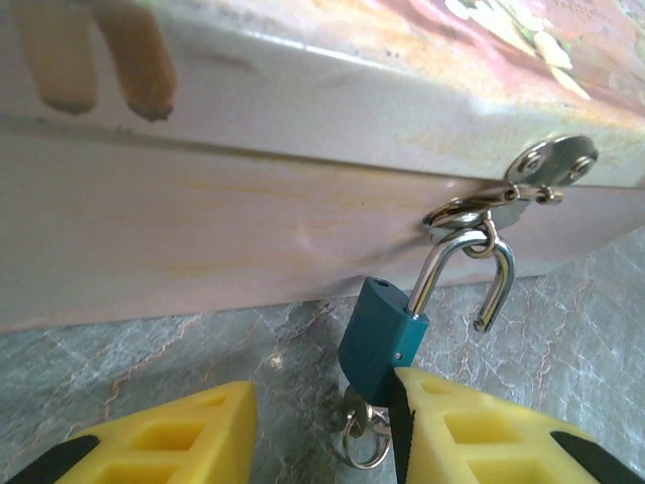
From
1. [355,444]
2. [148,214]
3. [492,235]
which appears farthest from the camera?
[355,444]

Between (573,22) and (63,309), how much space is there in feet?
0.450

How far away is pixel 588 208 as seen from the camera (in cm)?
11.1

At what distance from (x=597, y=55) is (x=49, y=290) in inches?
5.03

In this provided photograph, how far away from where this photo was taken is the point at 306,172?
62 mm

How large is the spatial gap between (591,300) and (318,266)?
166 millimetres

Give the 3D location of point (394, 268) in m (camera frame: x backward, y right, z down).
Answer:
(-0.113, 0.022, 0.007)

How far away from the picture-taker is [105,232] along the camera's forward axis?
0.065 meters

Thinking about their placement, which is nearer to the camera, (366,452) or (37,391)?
(37,391)

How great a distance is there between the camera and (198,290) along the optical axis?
95 mm

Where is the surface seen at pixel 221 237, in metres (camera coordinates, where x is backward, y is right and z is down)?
(-0.075, -0.018, -0.001)

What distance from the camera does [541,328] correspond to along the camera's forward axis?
0.550ft

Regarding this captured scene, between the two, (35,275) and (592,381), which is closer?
(35,275)

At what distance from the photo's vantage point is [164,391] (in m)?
0.096

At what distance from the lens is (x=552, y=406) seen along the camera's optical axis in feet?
0.486

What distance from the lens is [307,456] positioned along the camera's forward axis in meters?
0.103

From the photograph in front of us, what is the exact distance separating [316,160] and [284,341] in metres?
0.070
